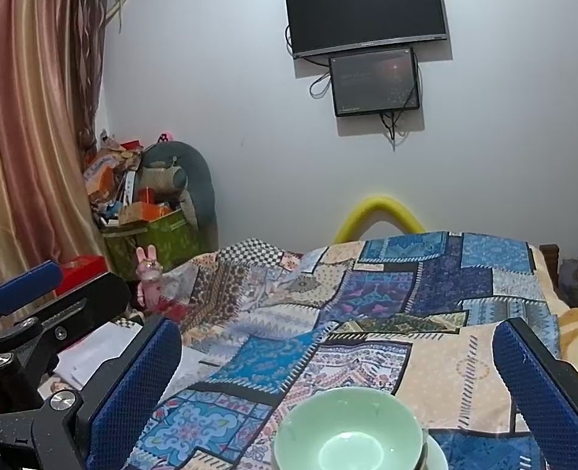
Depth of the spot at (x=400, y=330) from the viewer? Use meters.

0.675 meters.

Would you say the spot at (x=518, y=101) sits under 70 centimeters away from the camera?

No.

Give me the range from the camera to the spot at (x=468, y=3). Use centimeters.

130.8 centimeters.

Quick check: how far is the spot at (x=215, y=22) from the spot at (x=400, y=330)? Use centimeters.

180.7 centimeters.

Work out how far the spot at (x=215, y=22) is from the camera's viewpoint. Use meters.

1.752 meters.

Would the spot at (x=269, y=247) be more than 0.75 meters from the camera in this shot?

Yes.

